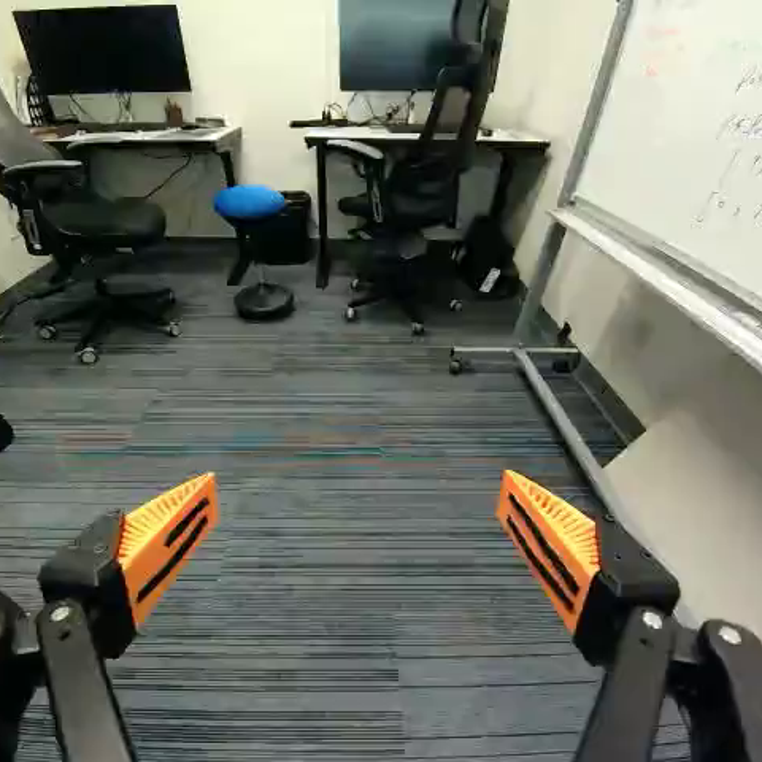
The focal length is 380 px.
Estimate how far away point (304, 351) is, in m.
1.803
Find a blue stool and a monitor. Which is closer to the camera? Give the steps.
Blue stool: at (248, 207), depth ≈ 163.8 cm
Monitor: at (124, 48), depth ≈ 186.9 cm
Comparison: 163.8 < 186.9
Answer: blue stool
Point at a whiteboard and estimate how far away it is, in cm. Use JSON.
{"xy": [718, 151], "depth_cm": 72.9}
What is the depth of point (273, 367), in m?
1.703
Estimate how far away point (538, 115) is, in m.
2.030
